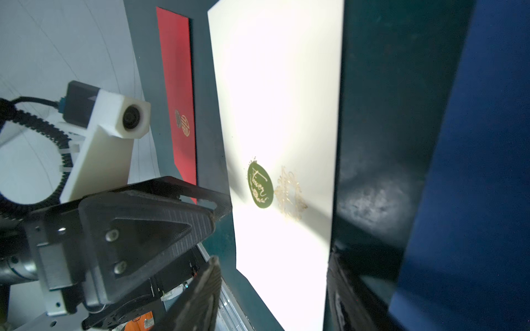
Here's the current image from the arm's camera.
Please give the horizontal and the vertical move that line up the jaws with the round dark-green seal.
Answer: Left: 0.8 cm, up: 1.7 cm
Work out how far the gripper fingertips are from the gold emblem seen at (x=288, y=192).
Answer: 3.9 cm
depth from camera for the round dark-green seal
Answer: 13.1 cm
